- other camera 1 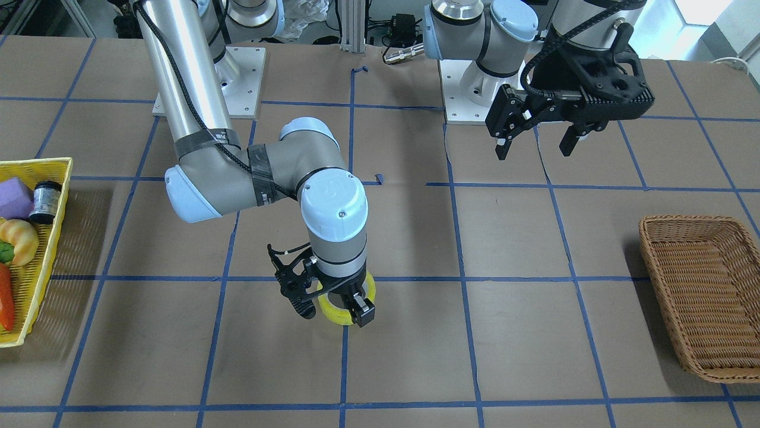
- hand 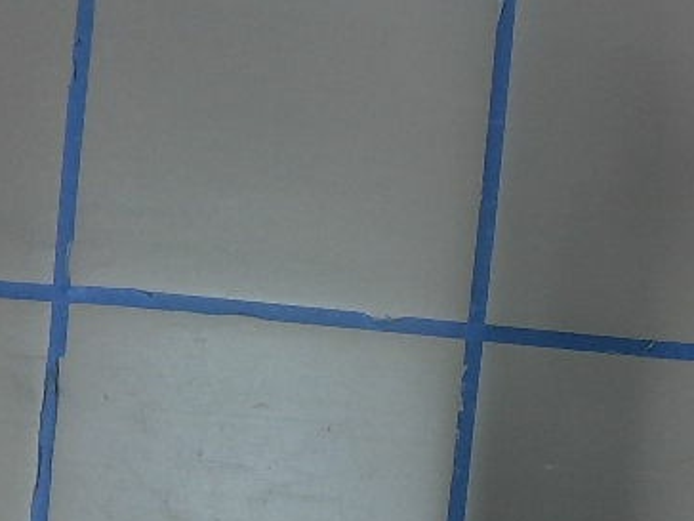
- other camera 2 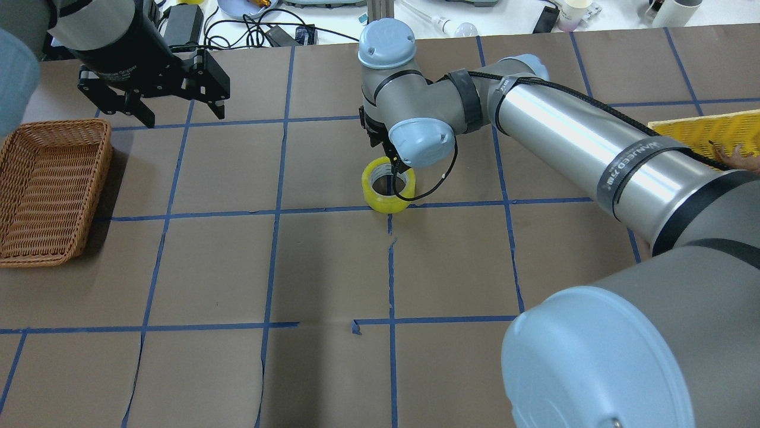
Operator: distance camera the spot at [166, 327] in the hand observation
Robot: 0.524 m
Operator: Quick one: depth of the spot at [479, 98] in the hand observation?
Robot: 0.511 m
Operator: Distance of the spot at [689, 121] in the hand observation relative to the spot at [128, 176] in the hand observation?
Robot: 0.326 m
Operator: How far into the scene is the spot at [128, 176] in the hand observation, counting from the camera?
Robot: 0.528 m
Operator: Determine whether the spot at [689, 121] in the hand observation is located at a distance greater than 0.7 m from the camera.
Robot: no
